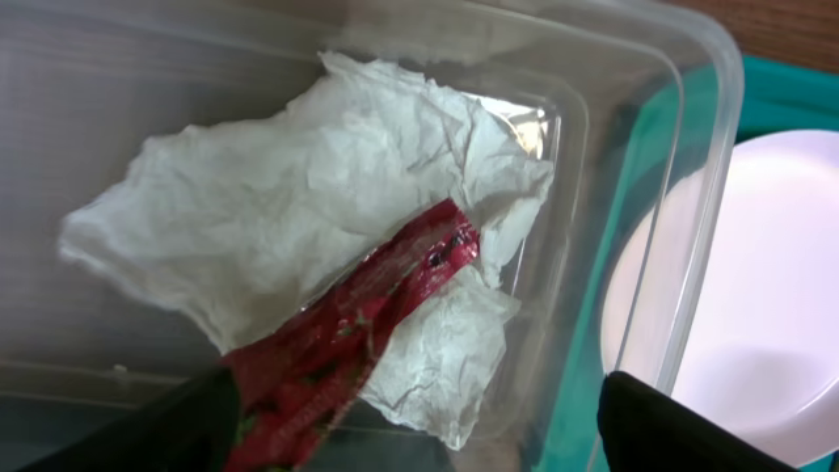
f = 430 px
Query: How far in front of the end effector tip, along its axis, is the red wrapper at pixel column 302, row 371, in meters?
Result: 0.059 m along the approach axis.
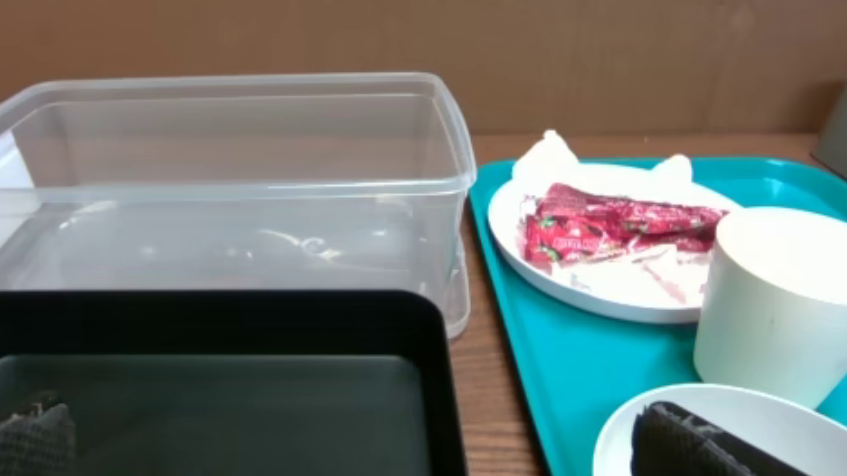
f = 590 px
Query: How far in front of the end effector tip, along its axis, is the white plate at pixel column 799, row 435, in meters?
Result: 0.102 m along the approach axis.
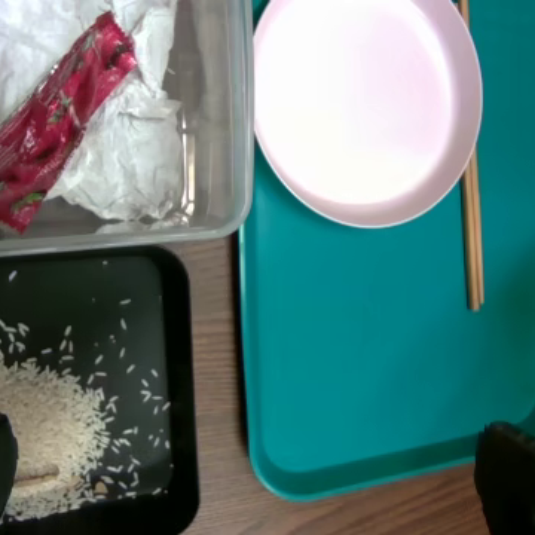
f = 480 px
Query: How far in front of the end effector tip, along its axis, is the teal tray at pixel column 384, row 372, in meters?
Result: 0.240 m along the approach axis.
